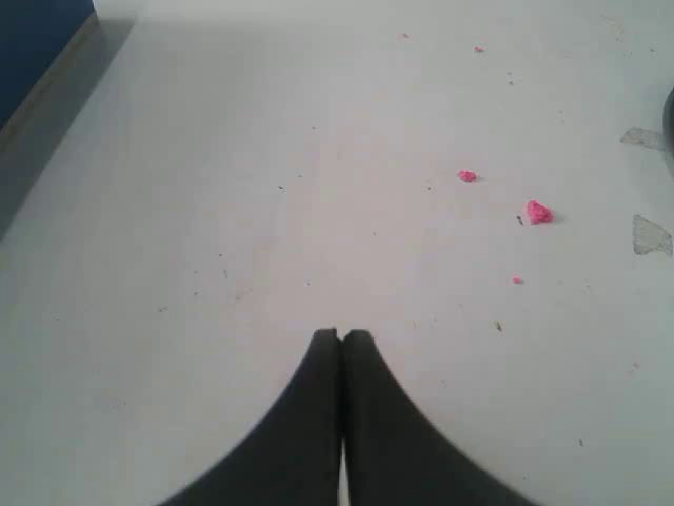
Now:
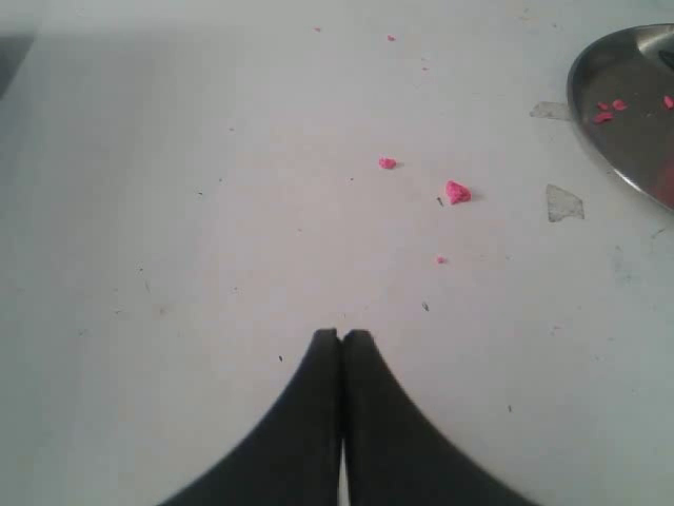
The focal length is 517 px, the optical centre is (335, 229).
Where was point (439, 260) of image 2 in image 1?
[515, 280]
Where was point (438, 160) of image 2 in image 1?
[520, 178]
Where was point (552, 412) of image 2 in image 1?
[624, 452]
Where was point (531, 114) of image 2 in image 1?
[621, 140]
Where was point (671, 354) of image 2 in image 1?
out of view
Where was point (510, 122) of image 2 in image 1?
[598, 146]
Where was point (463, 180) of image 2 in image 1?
[546, 201]
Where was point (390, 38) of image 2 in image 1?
[477, 49]
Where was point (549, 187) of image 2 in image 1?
[636, 217]
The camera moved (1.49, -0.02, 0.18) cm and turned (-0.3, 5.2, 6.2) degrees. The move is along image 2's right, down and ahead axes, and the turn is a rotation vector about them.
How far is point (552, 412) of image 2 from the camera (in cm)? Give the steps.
Match in image 1: (624, 452)
Lens distortion: small
With the camera's turn undone = (624, 452) rotated by (0.3, -5.2, -6.2) degrees = (586, 410)
Disparity in x = 586 - 552 = 34 px
Pixels from centre = 586 - 335 = 251 px
Depth = (focal length * move right - pixels from centre * move ahead) / disparity = (517 * 1.49 - 251 * 0.18) / 34 = (770.33 - 45.18) / 34 = 725.15 / 34 = 21.3 cm
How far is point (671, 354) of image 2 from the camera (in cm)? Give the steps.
Match in image 1: out of view, so can't triangulate
Depth by eye ~ 24.2 cm
